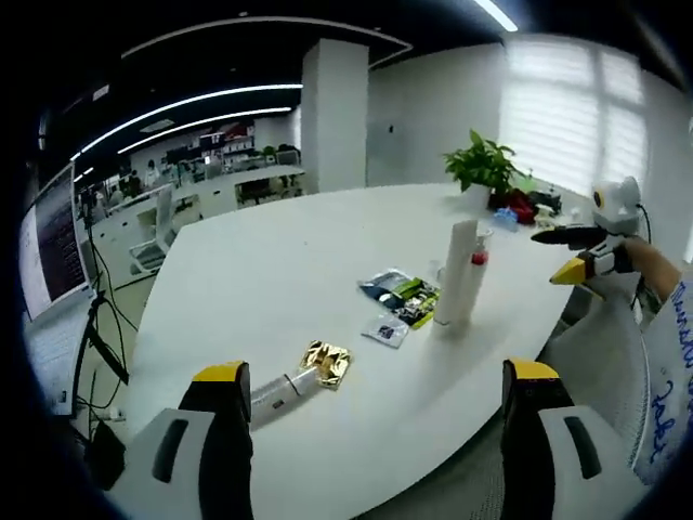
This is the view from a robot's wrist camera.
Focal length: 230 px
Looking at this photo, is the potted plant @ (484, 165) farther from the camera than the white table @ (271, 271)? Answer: yep
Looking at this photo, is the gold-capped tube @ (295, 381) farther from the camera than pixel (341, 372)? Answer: nope
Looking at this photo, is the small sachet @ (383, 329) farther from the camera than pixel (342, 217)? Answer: nope
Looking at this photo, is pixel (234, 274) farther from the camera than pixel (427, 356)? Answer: yep
